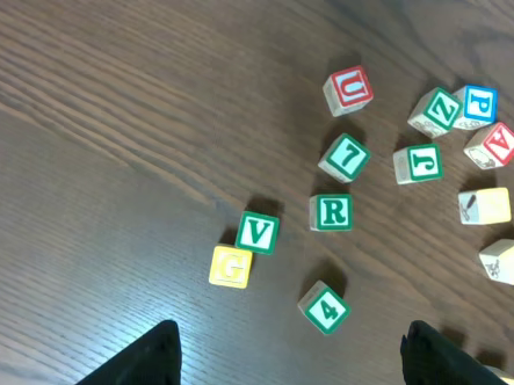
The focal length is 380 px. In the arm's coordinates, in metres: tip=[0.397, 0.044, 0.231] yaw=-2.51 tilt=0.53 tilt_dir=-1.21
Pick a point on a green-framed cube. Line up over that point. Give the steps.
Green-framed cube: pixel (345, 160)
Going straight down, the gripper lands at: (246, 263)
Gap right in the picture ≈ 0.080 m
Gap up in the picture ≈ 0.085 m
Picture right, in the arm's axes = (cos(yaw), sin(yaw)) = (cos(-2.51), sin(-2.51)) = (-0.807, -0.590)
Picture up, in the arm's axes = (-sin(yaw), cos(yaw)) = (0.590, -0.807)
Move = gap right × picture right + gap up × picture up = 0.080 × (-0.807, -0.590) + 0.085 × (0.590, -0.807) = (-0.014, -0.116) m
Target = tip + move = (0.397, 0.044) + (-0.014, -0.116) = (0.383, -0.072) m
Length of the move = √((-0.014)² + (-0.116)²) = 0.117 m
Lined up already (within 0.02 m)? 0.117 ≥ 0.02, so no
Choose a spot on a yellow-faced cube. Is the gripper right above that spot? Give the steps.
Yellow-faced cube: pixel (229, 273)
Going straight down, the gripper lands at: (246, 263)
Gap right in the picture ≈ -0.014 m
Gap up in the picture ≈ -0.009 m
Picture right, in the arm's axes = (cos(yaw), sin(yaw)) = (cos(-2.51), sin(-2.51)) = (-0.807, -0.590)
Picture up, in the arm's axes = (-sin(yaw), cos(yaw)) = (0.590, -0.807)
Move = gap right × picture right + gap up × picture up = -0.014 × (-0.807, -0.590) + (-0.009) × (0.590, -0.807) = (0.006, 0.016) m
Target = tip + move = (0.397, 0.044) + (0.006, 0.016) = (0.403, 0.060) m
Length of the move = √(0.006² + 0.016²) = 0.017 m
Lined up (within 0.02 m)? 0.017 < 0.02, so yes
